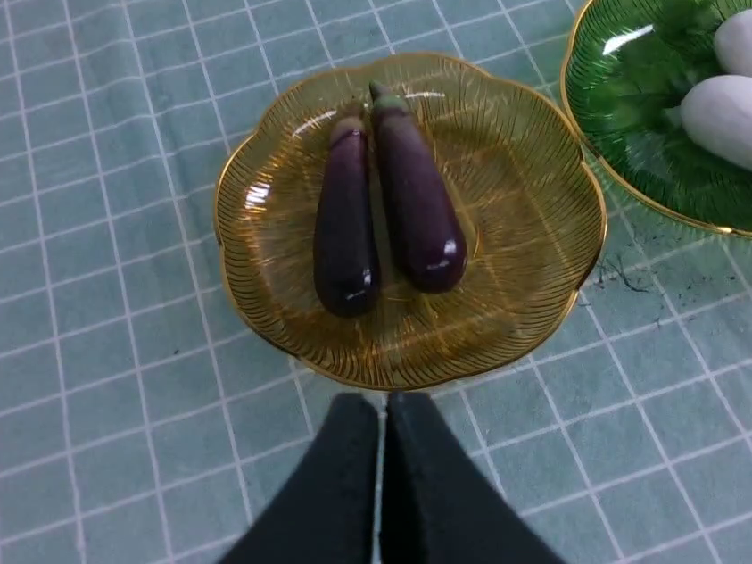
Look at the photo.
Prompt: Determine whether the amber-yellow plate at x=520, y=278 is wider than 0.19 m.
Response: yes

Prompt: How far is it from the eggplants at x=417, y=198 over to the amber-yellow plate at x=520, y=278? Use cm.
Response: around 8.6 cm

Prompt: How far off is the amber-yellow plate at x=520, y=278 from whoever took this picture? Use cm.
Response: around 52.0 cm

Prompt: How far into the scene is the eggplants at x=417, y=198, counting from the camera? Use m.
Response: around 0.504 m

